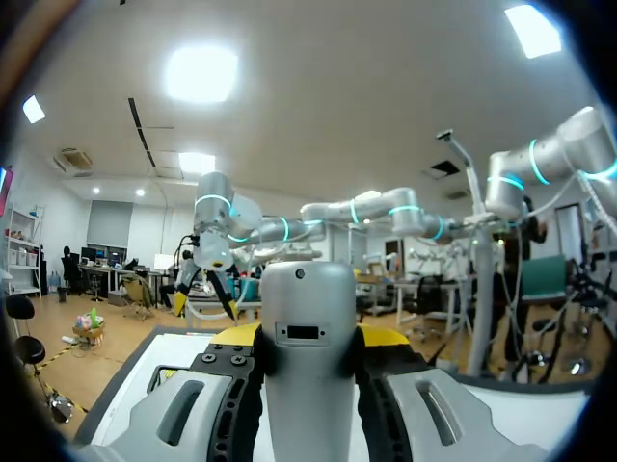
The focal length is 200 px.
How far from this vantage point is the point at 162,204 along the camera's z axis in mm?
3936

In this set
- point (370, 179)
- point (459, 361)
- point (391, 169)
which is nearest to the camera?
point (459, 361)

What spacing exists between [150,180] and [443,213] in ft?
21.55

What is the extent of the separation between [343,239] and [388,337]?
5.35 metres

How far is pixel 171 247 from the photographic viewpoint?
3.93 metres

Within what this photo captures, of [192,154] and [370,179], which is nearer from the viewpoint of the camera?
[192,154]

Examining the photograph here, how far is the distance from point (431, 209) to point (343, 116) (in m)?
3.78

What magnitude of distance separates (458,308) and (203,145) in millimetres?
4466

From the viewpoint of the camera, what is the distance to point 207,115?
1.79 meters

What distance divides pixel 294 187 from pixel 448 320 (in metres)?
3.58

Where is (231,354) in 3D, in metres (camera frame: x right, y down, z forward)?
(-0.034, 0.049, 0.070)

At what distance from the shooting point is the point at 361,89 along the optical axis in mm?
1522

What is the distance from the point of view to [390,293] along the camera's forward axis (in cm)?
453.3

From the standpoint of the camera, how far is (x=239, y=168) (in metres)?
3.15

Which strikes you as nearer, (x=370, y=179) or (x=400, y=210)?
(x=400, y=210)

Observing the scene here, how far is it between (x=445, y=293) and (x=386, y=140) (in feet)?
7.55

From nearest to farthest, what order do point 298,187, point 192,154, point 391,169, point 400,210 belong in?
point 400,210, point 192,154, point 391,169, point 298,187

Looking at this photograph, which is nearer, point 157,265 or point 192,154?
point 192,154

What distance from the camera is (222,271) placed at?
18.16 inches

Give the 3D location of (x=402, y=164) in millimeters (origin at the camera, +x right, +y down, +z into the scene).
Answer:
(1396, -1169, 2852)

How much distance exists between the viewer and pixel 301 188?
13.181ft

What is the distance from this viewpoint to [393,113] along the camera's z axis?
5.896 feet

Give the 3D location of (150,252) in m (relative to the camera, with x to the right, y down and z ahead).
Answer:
(-3.795, 0.336, 3.652)
